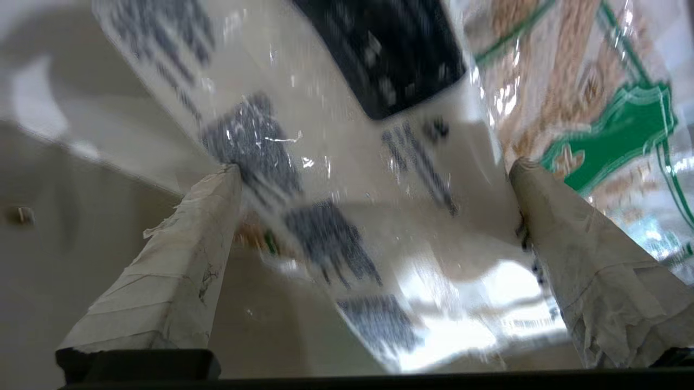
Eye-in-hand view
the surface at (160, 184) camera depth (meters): 0.176
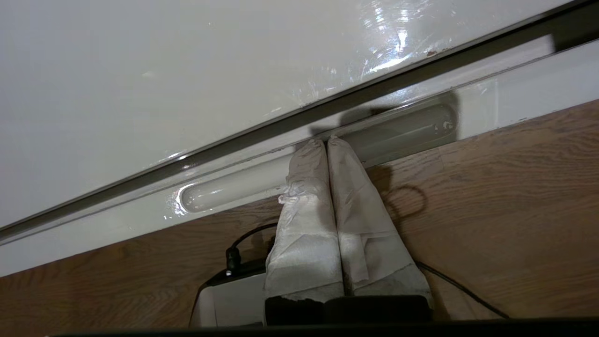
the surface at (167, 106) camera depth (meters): 0.160
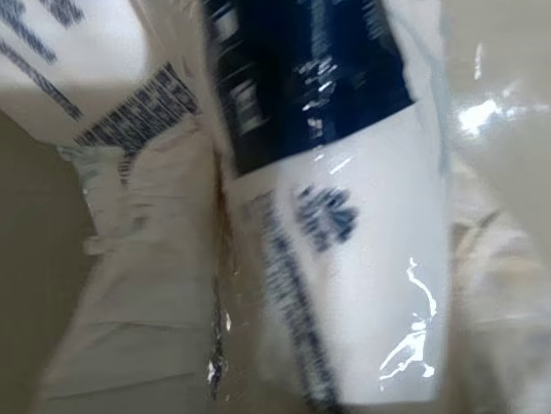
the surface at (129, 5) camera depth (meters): 0.106
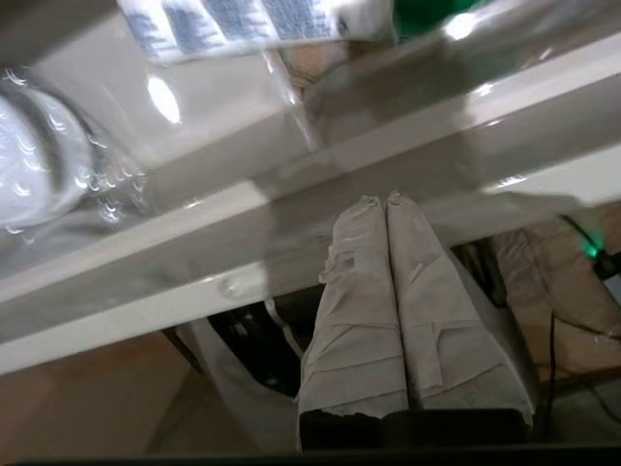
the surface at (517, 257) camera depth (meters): 0.921
